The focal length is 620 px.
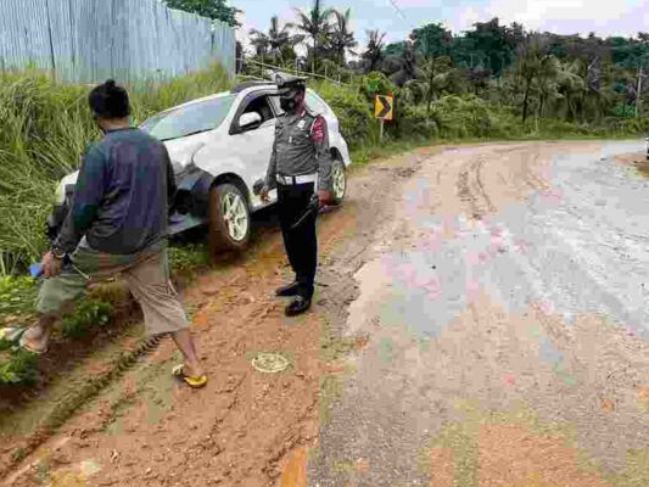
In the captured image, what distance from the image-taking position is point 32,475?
2.98 metres

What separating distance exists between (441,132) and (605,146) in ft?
26.7

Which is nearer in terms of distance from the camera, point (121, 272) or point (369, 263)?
point (121, 272)

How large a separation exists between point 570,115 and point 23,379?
49.4 meters

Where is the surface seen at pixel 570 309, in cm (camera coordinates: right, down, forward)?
(198, 53, 492)

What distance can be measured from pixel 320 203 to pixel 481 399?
1978mm

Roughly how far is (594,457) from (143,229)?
2640 millimetres

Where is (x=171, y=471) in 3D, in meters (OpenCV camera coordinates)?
(-0.73, 1.09, 2.97)

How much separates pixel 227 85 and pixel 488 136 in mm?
26070

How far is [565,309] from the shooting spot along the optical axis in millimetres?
4918

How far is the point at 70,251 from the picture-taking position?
3437 mm

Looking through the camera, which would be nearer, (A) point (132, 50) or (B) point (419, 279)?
(B) point (419, 279)

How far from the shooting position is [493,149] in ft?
78.5

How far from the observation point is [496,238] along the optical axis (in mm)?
7272

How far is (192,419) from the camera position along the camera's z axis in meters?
3.43

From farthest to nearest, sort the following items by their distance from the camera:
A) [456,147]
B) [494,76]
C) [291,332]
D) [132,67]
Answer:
1. [494,76]
2. [456,147]
3. [132,67]
4. [291,332]

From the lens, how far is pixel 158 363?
410cm

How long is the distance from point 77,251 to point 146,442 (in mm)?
1121

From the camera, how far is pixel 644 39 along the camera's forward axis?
7293 cm

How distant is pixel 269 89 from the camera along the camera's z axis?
769 centimetres

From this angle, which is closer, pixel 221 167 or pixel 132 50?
pixel 221 167

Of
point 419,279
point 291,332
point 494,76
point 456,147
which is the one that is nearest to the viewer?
point 291,332

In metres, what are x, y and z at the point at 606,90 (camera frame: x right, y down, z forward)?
(23.47, -12.69, 50.61)
